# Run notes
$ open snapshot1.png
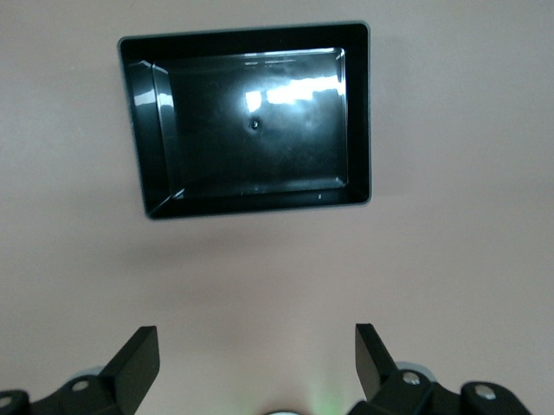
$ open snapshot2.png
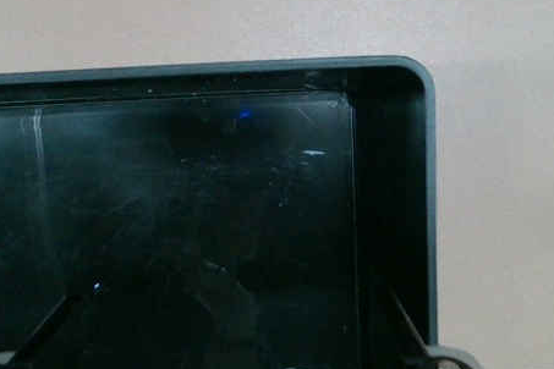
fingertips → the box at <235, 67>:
8 cm
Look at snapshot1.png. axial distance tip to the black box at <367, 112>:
32 cm
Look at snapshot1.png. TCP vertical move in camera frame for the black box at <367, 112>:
Up
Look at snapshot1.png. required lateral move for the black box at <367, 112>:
Right
